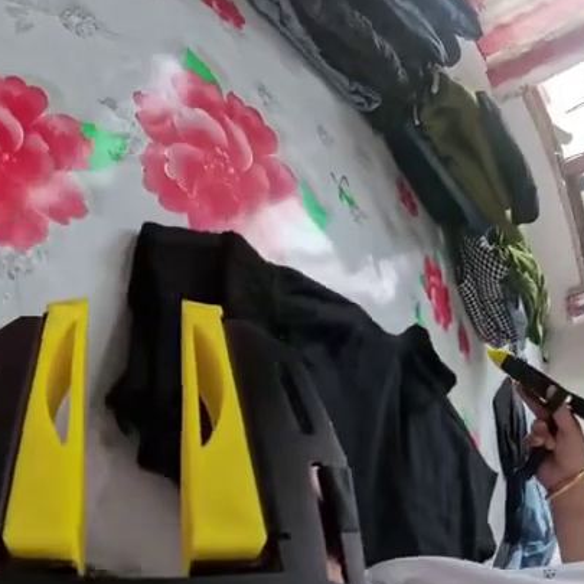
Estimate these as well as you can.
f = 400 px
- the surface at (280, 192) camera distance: 0.459 metres
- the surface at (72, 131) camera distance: 0.265 metres
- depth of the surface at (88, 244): 0.253 metres
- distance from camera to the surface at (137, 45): 0.346 metres
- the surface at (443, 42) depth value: 0.768 metres
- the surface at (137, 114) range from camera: 0.323 metres
